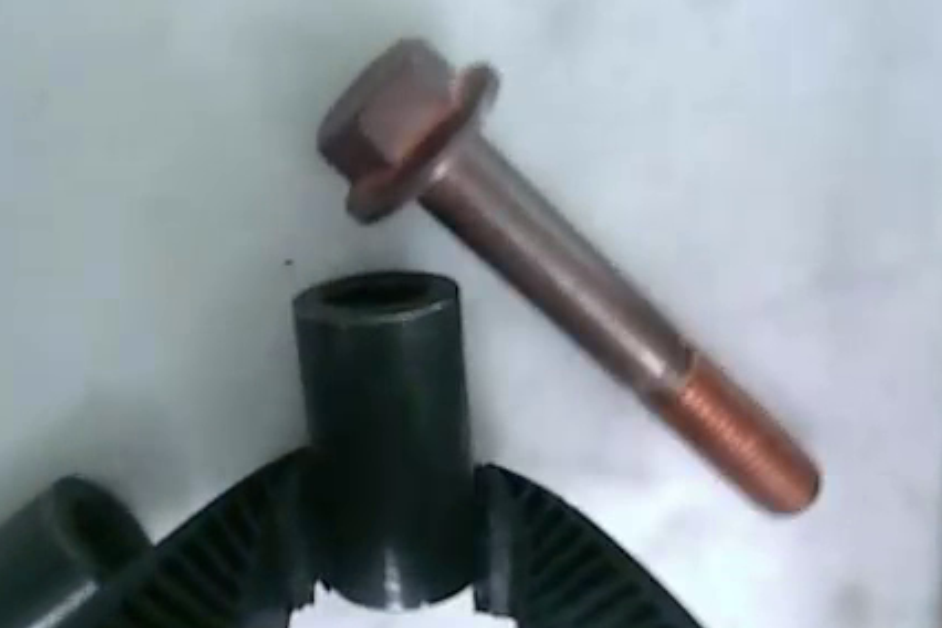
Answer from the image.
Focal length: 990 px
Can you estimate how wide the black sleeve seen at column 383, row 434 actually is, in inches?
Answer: Just about 0.7 in.
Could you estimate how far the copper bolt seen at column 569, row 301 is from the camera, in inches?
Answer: Estimated at 4.5 in.
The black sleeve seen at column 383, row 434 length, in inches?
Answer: Estimated 1.5 in.
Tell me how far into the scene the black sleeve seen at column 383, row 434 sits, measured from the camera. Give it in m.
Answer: The black sleeve seen at column 383, row 434 sits about 0.108 m away.
